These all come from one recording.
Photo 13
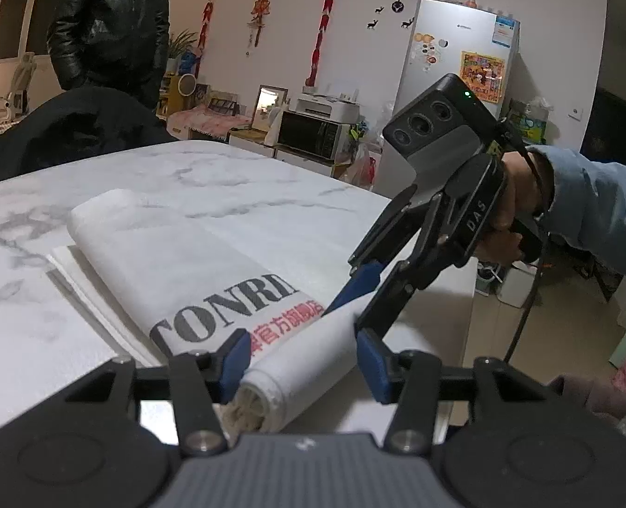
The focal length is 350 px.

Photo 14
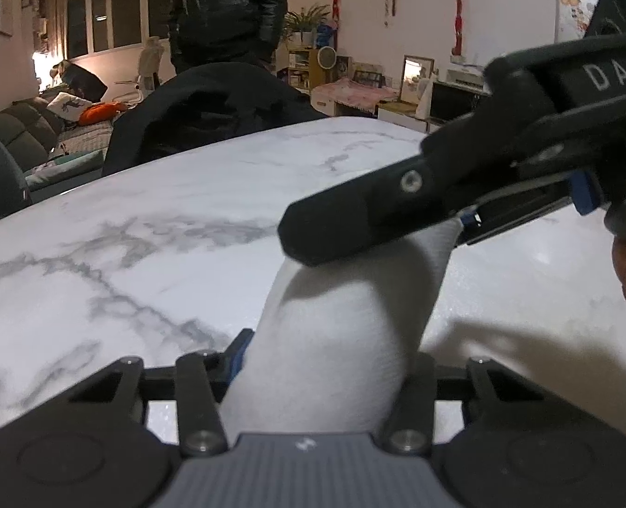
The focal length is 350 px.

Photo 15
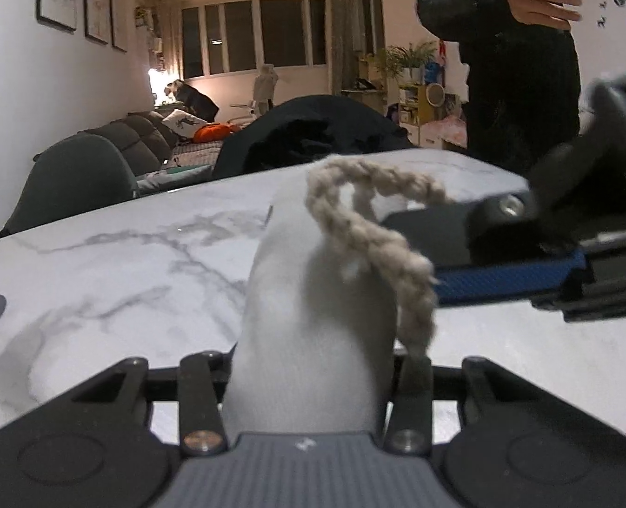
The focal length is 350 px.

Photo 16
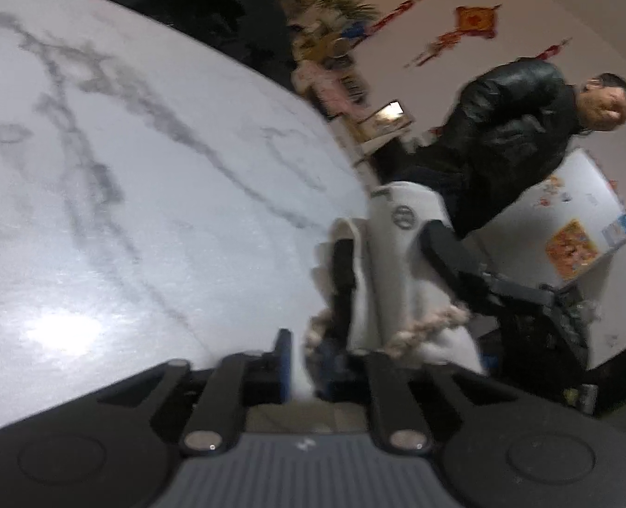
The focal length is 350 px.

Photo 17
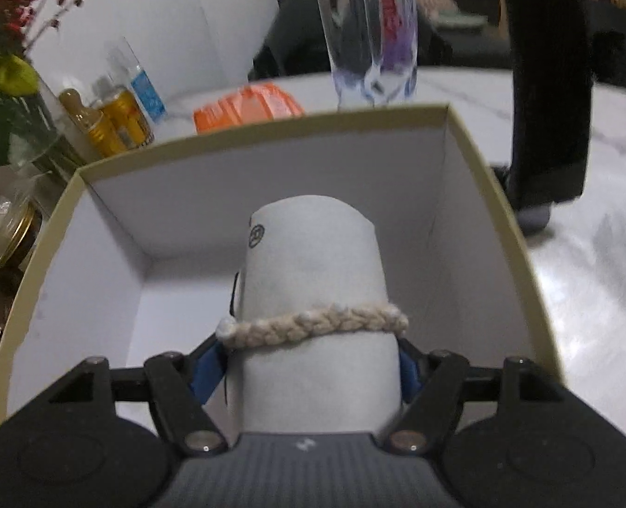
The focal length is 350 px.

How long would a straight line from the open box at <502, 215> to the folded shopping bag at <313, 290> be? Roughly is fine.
approx. 87 millimetres
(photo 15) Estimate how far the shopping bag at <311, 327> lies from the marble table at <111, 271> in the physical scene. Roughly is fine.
approx. 304 millimetres
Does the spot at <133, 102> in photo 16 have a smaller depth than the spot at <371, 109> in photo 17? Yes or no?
no
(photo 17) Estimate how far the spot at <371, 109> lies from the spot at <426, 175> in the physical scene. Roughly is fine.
approx. 58 millimetres
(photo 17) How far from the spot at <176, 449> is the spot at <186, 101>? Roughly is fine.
approx. 530 millimetres
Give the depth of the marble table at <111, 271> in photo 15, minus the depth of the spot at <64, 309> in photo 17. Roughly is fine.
126 millimetres
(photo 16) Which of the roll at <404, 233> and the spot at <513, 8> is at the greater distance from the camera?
the spot at <513, 8>
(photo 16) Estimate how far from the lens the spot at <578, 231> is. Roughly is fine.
approx. 1469 millimetres
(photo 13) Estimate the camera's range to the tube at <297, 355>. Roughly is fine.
approx. 156 millimetres
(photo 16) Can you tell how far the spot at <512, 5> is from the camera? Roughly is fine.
approx. 2123 millimetres
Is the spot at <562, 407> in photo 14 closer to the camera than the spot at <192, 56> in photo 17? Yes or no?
yes
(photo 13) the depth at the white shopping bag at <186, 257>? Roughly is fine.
approx. 224 millimetres
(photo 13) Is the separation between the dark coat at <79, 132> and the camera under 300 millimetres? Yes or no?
no
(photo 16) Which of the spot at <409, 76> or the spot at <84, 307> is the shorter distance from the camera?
the spot at <84, 307>
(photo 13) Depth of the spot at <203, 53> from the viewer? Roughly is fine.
approx. 2822 millimetres
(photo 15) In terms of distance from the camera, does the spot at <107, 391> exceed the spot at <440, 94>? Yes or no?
no
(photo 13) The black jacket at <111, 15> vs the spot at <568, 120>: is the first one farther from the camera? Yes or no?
no
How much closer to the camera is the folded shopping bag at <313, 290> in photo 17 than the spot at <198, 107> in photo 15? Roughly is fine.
3570 millimetres
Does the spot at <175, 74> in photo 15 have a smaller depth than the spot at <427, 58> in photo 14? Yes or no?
no
